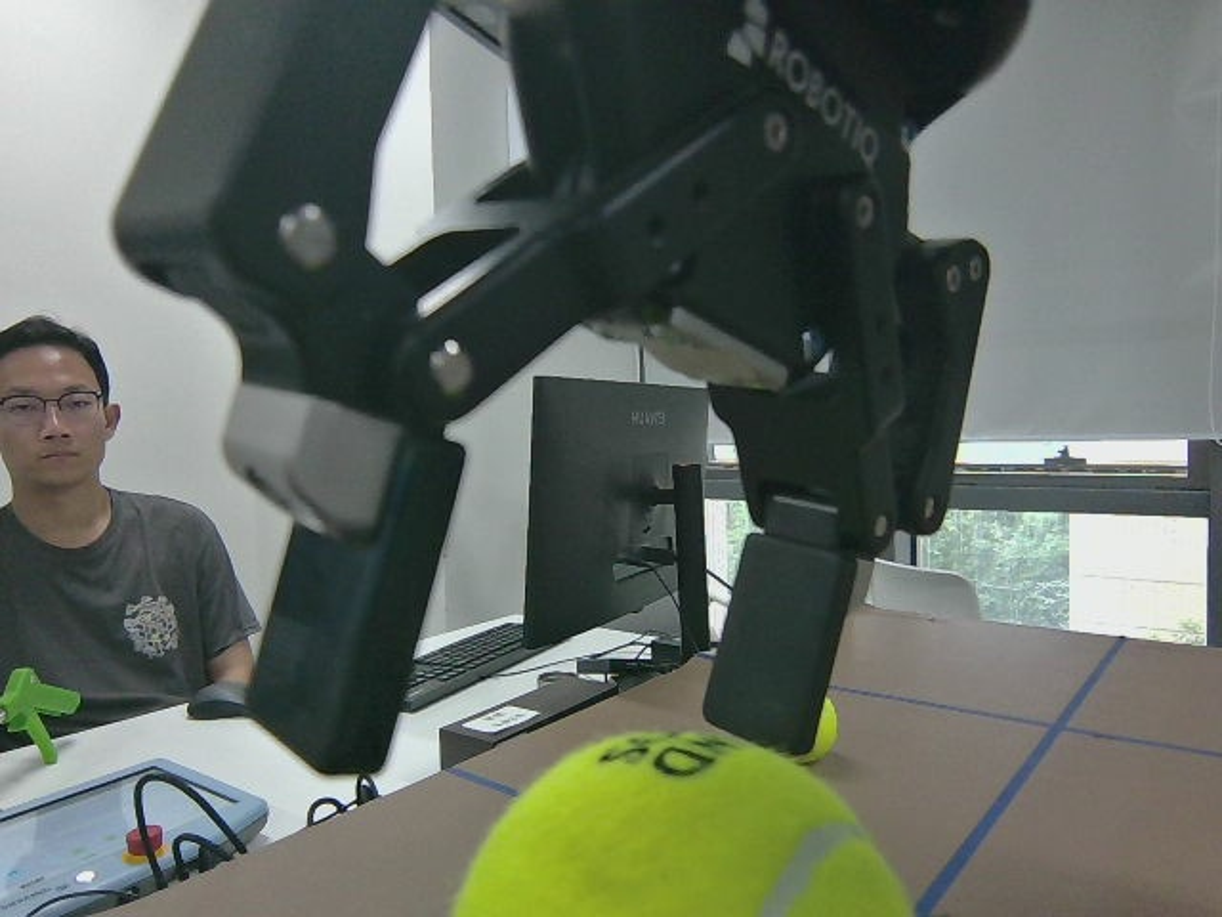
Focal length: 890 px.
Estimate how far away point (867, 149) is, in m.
0.143
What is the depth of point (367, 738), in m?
0.101
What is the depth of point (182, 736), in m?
1.135
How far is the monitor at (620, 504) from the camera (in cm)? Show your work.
True size ≈ 31.4 cm
Edges: (616, 617), (625, 382)
Size in the image = √((625 − 616)² + (617 − 382)²) = 235 px
Depth = focal length × true size ÷ size in the image = 890 × 31.4 ÷ 235 = 118.9 cm
